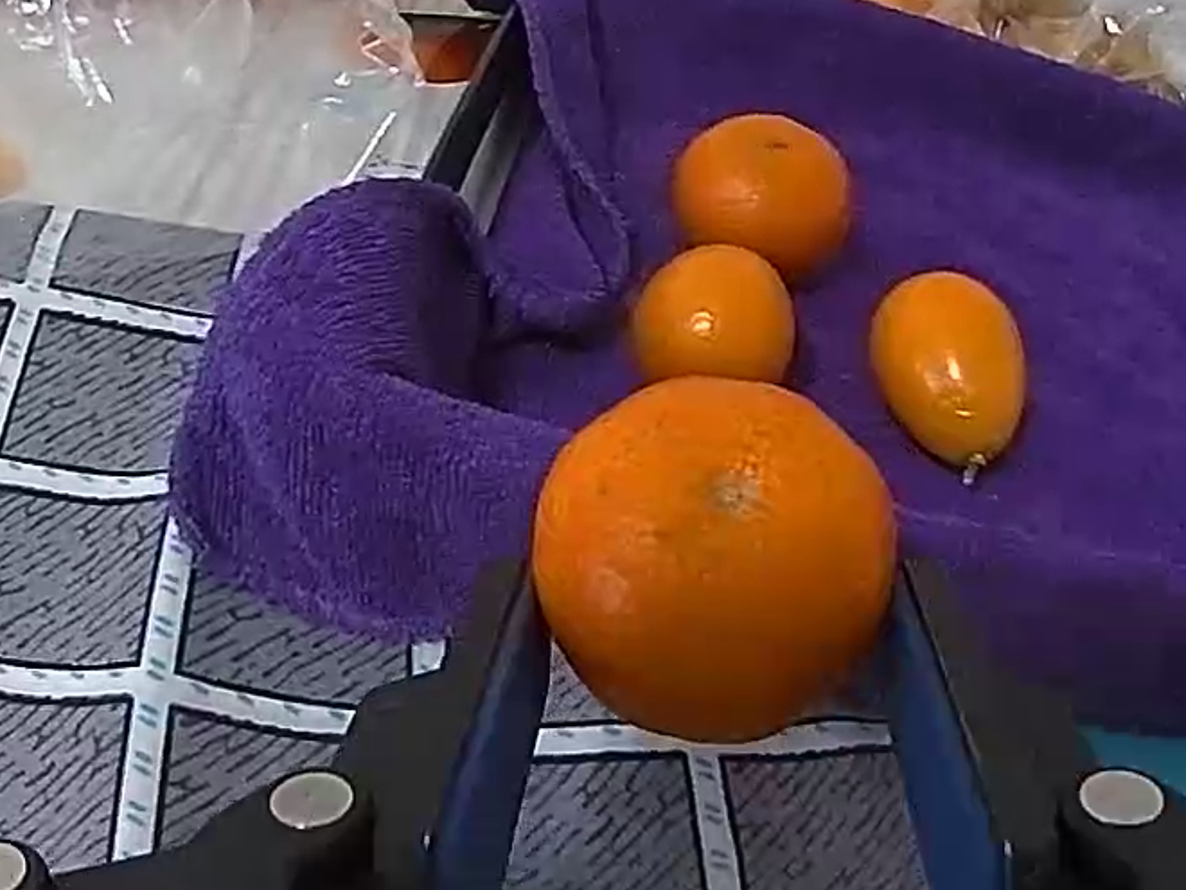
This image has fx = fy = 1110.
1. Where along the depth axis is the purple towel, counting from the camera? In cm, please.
Approx. 23.9 cm
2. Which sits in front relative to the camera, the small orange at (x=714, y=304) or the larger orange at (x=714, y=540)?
The larger orange
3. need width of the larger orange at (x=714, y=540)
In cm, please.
Approx. 3.6 cm
